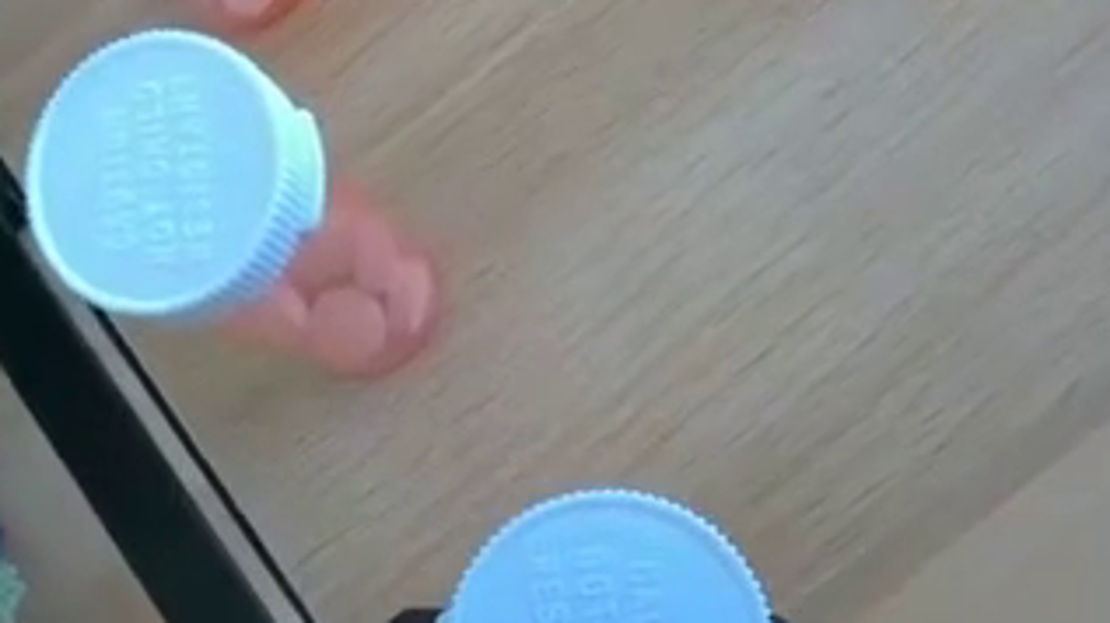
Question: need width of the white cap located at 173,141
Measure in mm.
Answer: 28 mm

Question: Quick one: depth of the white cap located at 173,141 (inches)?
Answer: 4.2 in

